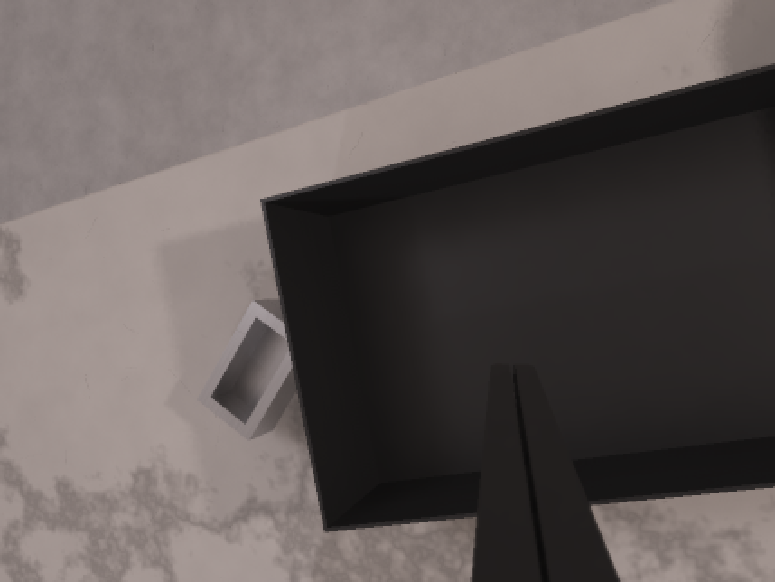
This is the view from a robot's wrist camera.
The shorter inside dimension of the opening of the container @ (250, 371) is 0.03 m.
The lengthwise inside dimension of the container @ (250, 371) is 0.07 m.
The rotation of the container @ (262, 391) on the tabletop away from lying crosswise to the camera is 57°.
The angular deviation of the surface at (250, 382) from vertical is 89°.
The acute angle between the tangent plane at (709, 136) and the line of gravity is 90°.
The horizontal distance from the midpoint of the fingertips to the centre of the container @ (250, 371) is 0.23 m.
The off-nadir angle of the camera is 20°.
